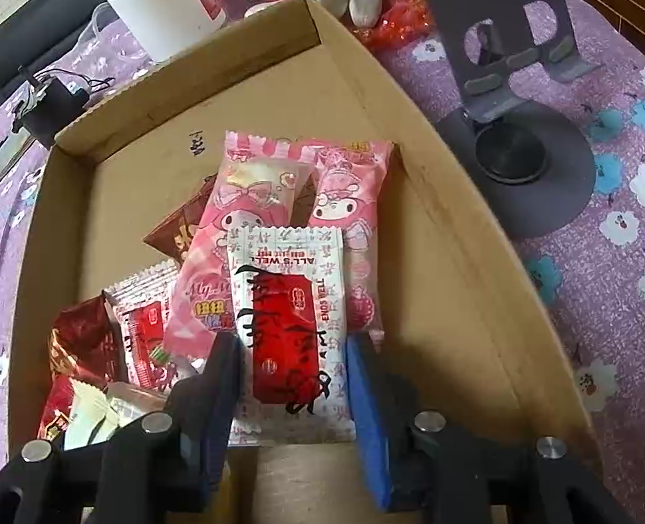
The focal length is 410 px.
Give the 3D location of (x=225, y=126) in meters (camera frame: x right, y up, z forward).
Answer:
(-0.057, 0.081, 0.228)

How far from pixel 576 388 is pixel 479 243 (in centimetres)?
5.7

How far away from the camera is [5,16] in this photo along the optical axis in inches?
43.03

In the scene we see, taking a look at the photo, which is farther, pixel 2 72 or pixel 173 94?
pixel 2 72

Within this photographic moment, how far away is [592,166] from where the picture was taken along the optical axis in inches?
5.99

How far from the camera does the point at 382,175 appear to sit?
157 mm

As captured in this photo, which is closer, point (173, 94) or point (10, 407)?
point (10, 407)

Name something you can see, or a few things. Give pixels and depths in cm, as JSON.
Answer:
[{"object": "shallow cardboard box", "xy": [435, 189], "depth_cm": 14.9}, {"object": "pink packets", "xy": [268, 202], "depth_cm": 15.0}, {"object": "grey phone stand", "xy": [501, 9], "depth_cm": 10.6}]

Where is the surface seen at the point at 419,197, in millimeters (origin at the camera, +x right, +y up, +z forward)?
(41, 27, 166)

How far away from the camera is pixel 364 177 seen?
154mm

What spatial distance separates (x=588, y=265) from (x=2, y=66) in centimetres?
180.4

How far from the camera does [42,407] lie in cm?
15.8

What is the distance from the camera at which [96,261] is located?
0.215m

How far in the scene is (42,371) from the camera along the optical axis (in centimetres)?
16.8

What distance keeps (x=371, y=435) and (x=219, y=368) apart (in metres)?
0.040

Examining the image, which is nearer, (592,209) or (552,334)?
(552,334)

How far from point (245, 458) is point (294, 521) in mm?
30

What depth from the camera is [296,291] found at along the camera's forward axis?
0.127 meters
